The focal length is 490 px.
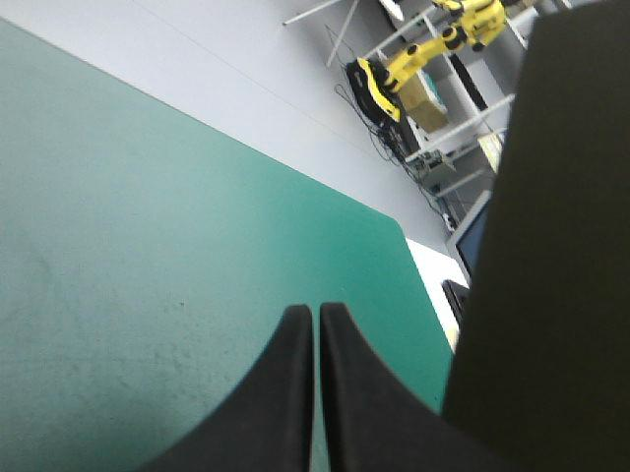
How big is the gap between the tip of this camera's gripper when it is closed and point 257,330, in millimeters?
426

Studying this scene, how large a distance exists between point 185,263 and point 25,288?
15.9 cm

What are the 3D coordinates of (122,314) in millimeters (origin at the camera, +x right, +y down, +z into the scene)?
(-159, 87, 414)

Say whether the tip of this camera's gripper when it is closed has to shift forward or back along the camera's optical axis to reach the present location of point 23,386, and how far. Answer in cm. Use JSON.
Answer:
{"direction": "forward", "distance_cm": 20.9}

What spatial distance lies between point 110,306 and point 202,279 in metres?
0.110

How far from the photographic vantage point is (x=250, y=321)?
530 mm

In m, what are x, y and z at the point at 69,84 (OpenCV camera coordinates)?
(-0.239, -0.127, 0.488)

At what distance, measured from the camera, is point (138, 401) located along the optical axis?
38.7 centimetres

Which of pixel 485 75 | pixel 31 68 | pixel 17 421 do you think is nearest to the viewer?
pixel 17 421

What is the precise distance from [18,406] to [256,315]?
25.8cm

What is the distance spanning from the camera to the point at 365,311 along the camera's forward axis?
74.6 cm

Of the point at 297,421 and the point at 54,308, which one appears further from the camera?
the point at 54,308

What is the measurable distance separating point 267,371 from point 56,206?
1.275ft

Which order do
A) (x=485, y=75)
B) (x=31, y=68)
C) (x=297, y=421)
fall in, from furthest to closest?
(x=485, y=75) → (x=31, y=68) → (x=297, y=421)

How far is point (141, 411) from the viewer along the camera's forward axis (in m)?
0.384

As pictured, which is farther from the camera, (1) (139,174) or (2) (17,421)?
(1) (139,174)

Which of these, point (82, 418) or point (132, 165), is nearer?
point (82, 418)

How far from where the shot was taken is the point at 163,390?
1.341 ft

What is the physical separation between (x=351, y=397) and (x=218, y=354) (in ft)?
1.379

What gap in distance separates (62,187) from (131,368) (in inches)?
6.57

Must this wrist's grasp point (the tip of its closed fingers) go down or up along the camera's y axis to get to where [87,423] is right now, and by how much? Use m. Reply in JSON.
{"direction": "down", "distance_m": 0.118}

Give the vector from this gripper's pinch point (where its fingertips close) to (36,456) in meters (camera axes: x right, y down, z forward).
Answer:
(-0.174, 0.124, 0.190)

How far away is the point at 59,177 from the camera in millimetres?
428

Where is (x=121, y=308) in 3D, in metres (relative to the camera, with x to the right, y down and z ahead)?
(-0.161, 0.082, 0.417)

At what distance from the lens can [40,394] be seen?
0.334 m

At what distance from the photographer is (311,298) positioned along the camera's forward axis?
2.116 ft

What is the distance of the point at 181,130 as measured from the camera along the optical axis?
60.9 cm
